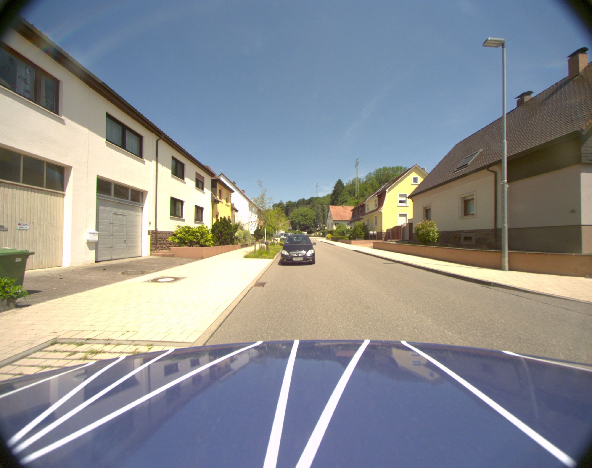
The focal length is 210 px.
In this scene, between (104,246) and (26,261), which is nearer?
(26,261)

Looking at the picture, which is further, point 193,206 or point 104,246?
point 193,206

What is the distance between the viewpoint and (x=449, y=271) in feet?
27.6

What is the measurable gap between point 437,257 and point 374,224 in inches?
803

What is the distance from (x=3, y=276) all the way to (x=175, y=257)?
8436 mm

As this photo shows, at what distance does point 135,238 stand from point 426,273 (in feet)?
46.2

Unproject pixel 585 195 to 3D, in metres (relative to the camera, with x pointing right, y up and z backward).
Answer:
(11.26, 1.61, -8.13)

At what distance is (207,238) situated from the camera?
533 inches

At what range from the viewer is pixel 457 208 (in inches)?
557

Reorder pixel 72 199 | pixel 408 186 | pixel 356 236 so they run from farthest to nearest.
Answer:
1. pixel 356 236
2. pixel 408 186
3. pixel 72 199

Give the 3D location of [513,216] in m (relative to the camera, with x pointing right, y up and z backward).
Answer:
(11.22, 1.01, -10.76)

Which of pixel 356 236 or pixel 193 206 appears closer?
pixel 193 206

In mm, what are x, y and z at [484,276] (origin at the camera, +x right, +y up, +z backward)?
(6408, -1386, -7124)

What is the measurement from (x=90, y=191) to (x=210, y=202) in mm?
11756

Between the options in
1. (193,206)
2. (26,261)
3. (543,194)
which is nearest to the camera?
(26,261)

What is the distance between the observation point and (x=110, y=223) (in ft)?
31.4

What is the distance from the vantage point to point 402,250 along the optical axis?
14240mm

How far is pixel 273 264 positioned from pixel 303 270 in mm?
2788

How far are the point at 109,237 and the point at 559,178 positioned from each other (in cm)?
1989

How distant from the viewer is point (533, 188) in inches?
386

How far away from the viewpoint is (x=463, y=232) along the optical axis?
1361 centimetres

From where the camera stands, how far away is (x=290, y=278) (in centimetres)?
792

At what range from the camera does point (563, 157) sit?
28.1 ft
